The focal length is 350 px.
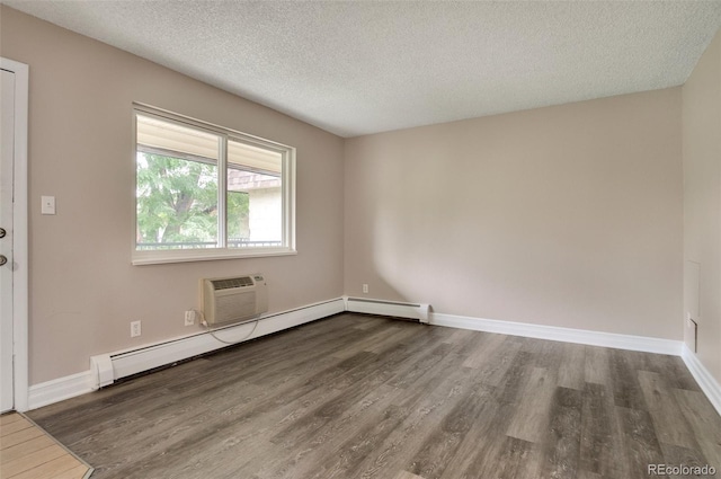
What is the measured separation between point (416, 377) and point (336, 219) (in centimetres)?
276

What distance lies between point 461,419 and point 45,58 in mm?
3508

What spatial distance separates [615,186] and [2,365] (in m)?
5.02

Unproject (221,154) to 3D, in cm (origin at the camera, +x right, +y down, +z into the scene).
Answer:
(-138, -84, 351)

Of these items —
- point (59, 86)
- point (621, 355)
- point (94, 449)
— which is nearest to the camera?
point (94, 449)

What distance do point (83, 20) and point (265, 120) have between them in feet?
5.76

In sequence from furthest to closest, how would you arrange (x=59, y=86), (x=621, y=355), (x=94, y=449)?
(x=621, y=355)
(x=59, y=86)
(x=94, y=449)

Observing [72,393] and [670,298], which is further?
[670,298]

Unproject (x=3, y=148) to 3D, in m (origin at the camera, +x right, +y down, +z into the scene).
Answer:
(-2.16, -0.55, 2.14)

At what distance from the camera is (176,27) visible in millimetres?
2387

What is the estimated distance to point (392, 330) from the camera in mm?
4121

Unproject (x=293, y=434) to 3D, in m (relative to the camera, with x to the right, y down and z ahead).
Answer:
(-0.37, 1.08, 1.96)

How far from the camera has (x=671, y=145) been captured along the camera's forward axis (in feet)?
10.7

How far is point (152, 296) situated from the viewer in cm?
288

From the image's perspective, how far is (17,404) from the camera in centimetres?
218

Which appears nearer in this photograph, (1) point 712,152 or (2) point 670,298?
(1) point 712,152

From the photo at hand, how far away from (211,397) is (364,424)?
1095 mm

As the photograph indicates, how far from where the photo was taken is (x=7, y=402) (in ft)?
7.05

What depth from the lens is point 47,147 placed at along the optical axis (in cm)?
232

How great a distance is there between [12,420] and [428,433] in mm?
2416

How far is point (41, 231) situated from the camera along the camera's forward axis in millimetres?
2295

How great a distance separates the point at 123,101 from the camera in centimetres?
270
